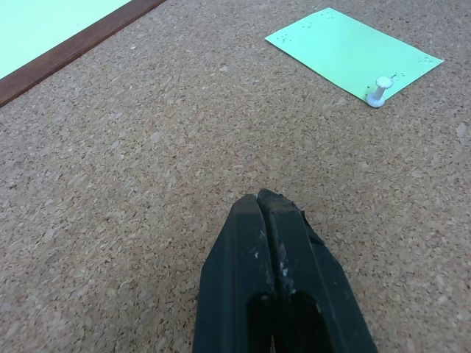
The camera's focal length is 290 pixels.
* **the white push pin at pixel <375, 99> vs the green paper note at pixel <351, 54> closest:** the white push pin
